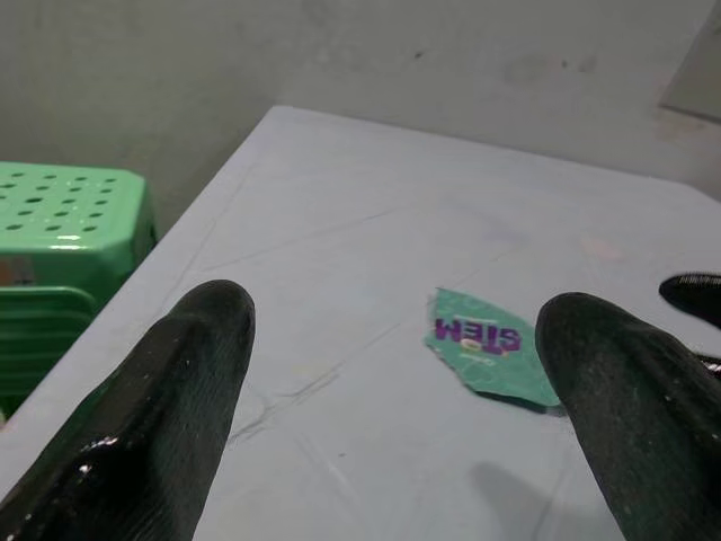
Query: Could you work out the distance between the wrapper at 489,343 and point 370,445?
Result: around 0.114 meters
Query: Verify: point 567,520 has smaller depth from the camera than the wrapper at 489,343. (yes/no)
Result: yes
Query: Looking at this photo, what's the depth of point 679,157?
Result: around 0.873 meters
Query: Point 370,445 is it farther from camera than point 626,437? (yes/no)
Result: yes
